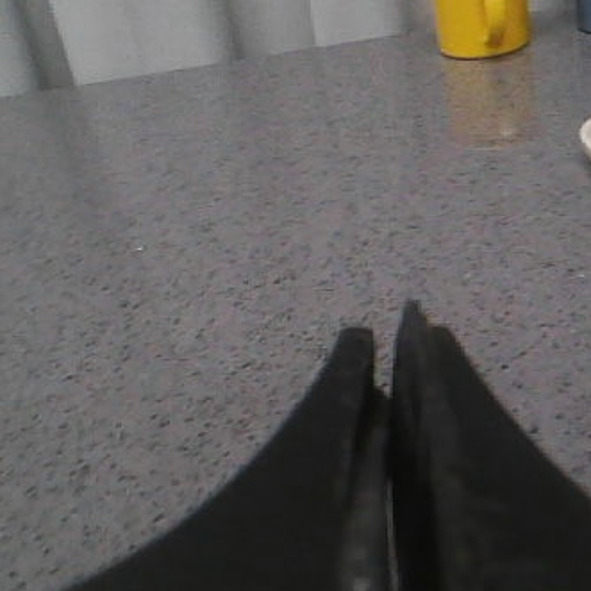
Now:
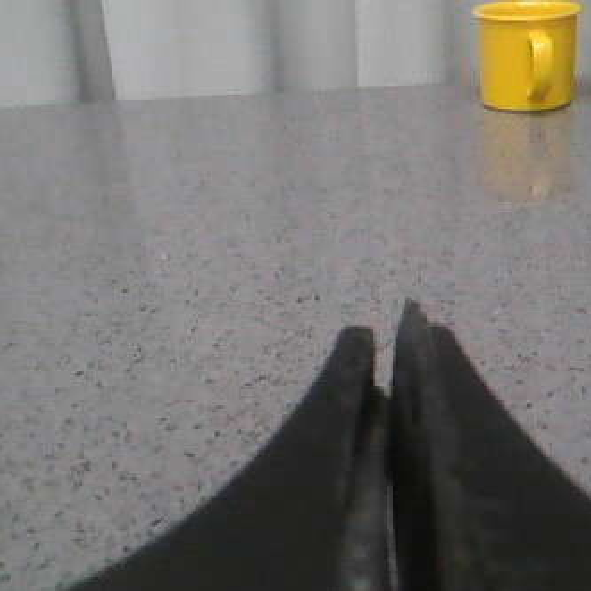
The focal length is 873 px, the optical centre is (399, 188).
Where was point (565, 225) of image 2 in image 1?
[529, 177]
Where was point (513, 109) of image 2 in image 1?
[471, 57]
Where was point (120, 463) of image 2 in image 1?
[118, 463]
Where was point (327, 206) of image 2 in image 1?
[296, 179]
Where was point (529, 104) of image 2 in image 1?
[486, 50]
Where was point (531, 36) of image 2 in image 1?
out of view
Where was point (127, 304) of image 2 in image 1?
[109, 302]
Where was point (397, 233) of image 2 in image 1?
[367, 200]
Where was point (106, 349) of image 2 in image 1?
[93, 350]
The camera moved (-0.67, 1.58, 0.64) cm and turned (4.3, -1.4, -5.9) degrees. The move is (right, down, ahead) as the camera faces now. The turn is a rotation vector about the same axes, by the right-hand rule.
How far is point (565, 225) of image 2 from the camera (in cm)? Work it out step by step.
Match in image 1: (529, 177)
Lens distortion: small
With the camera's turn undone = (529, 177) rotated by (-4.3, 1.4, 5.9) degrees = (548, 257)
Parallax in y = 257 − 225 = 32 px
Pixels from centre = 257 − 188 = 69 px
Depth = (focal length × move down − pixels from centre × move ahead) ÷ parallax = (873 × 1.58 − 69 × 0.64) ÷ 32 = (1379.34 − 44.16) ÷ 32 = 1335.18 ÷ 32 = 41.7 cm
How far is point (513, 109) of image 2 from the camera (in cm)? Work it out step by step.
Match in image 1: (471, 57)
Lens distortion: small
With the camera's turn undone = (471, 57) rotated by (-4.3, 1.4, 5.9) degrees = (501, 132)
Parallax in y = 132 − 109 = 23 px
Pixels from centre = 132 − 188 = -56 px
Depth = (focal length × move down − pixels from centre × move ahead) ÷ parallax = (873 × 1.58 − (-56) × 0.64) ÷ 23 = (1379.34 − (-35.84)) ÷ 23 = 1415.18 ÷ 23 = 61.5 cm
